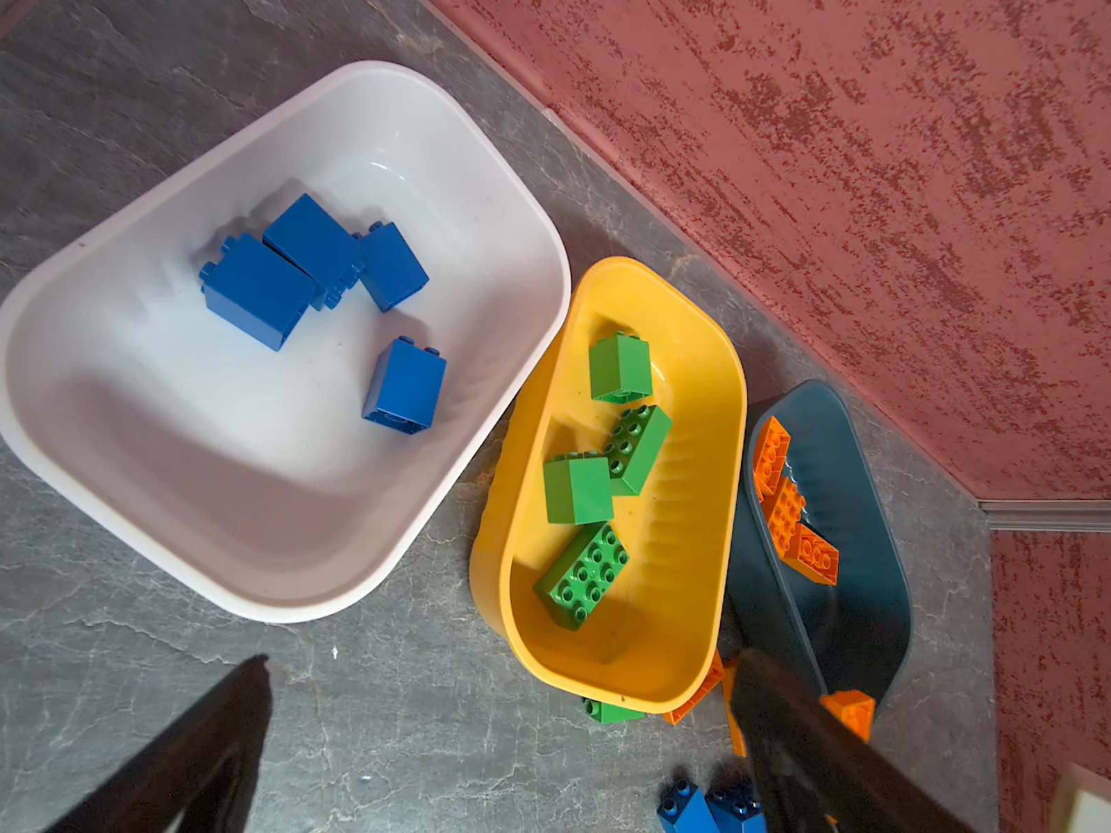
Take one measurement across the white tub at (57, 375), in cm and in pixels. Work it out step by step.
True size ≈ 24.6 cm
Opposite edges: (120, 538), (453, 99)
Size in pixels = √((453 - 120)² + (538 - 99)²) = 551 px
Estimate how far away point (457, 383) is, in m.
0.30
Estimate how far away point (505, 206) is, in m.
0.28
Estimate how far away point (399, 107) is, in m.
0.26
